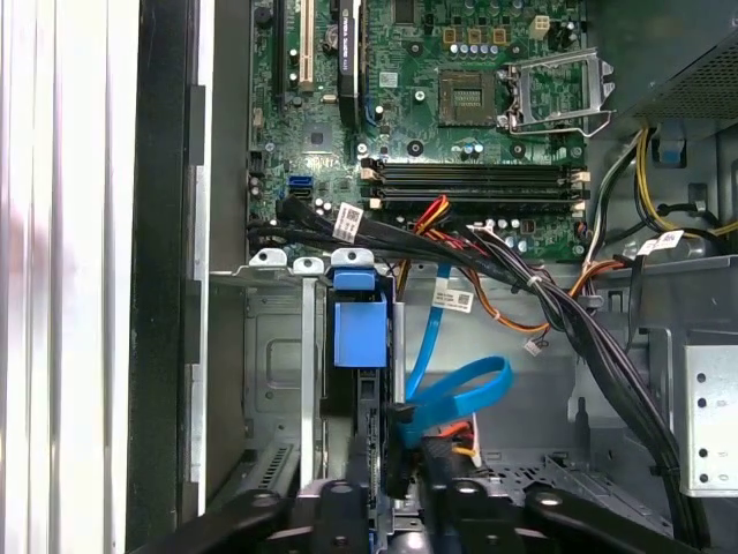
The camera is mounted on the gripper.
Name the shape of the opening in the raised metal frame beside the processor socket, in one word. Rectangular
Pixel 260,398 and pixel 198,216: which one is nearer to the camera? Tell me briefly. Pretty sure it's pixel 198,216.
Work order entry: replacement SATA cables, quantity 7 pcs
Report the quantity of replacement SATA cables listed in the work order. 7 pcs
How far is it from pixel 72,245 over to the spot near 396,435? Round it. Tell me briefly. 30 cm or so.
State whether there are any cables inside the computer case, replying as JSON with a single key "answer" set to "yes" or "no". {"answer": "yes"}
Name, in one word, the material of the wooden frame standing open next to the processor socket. Metal
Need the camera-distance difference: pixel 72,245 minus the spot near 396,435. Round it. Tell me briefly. Around 17 cm deeper.
